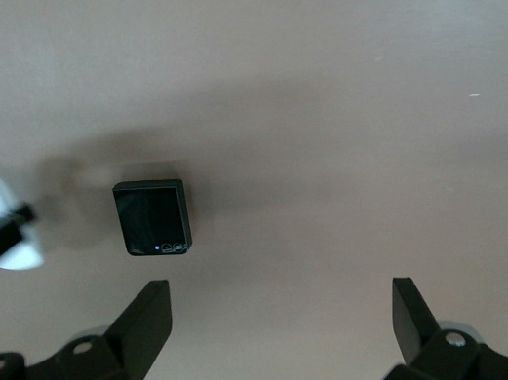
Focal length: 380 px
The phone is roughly 0.073 meters across.
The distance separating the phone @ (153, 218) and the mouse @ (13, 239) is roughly 0.147 meters.
